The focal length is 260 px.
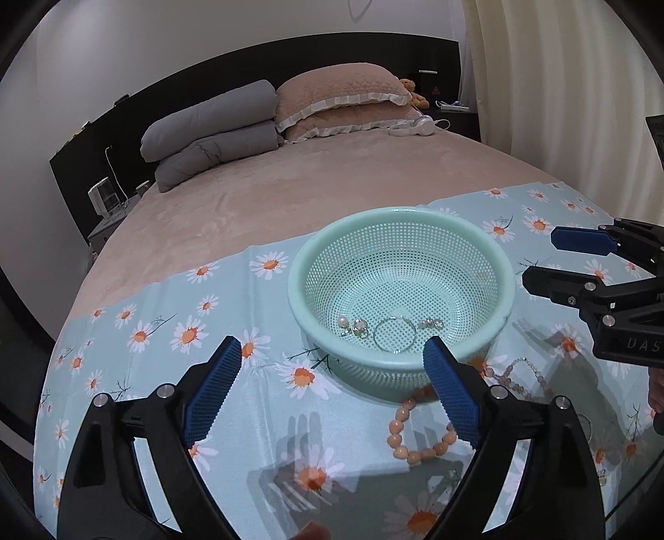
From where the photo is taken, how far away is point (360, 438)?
0.179 meters

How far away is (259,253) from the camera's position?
1.305 ft

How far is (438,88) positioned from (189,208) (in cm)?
167.4

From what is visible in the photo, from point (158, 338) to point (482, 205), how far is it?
59.7cm

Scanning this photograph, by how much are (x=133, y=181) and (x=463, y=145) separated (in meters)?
1.761

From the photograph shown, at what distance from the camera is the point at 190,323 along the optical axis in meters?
0.311

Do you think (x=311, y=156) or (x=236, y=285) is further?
(x=311, y=156)

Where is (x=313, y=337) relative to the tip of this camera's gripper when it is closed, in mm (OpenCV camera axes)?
(-13, 14, 48)

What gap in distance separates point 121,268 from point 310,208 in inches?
19.71

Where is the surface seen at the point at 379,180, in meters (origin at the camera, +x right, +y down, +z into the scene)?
(0.114, -0.210, 0.564)

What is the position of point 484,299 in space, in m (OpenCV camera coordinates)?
(0.150, 0.028, 0.217)

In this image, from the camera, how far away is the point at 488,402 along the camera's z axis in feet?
0.214

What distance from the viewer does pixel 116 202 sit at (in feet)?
3.541

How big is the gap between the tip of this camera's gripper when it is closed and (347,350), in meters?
0.039

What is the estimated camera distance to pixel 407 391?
20.3 cm

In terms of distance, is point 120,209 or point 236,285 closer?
point 236,285

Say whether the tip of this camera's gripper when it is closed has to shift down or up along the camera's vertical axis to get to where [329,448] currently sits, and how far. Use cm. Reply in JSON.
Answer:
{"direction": "down", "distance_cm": 11.4}

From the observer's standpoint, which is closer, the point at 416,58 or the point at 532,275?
the point at 532,275

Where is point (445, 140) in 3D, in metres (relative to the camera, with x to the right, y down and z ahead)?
(0.434, -0.491, 0.810)

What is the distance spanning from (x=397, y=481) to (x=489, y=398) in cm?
14.7

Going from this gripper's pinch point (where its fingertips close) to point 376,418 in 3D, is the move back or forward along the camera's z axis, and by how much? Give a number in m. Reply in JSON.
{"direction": "forward", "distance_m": 0.059}

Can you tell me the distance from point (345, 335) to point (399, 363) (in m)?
0.118

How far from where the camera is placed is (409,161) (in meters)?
0.646

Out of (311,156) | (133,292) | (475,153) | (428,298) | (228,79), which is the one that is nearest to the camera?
(428,298)

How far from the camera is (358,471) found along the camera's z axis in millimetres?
157

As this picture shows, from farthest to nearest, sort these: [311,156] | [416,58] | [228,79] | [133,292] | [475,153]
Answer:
[416,58] → [228,79] → [311,156] → [475,153] → [133,292]

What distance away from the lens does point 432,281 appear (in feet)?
0.986
